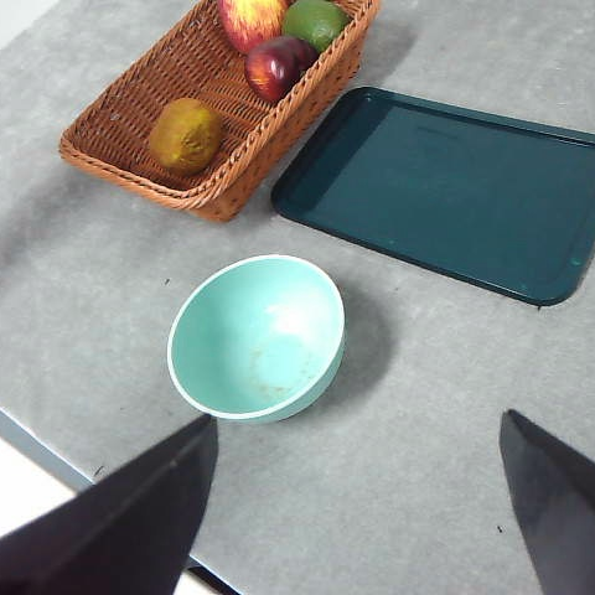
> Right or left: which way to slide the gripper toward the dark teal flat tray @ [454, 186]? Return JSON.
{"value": "right"}
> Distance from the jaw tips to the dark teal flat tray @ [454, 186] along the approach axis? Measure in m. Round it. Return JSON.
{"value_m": 0.35}
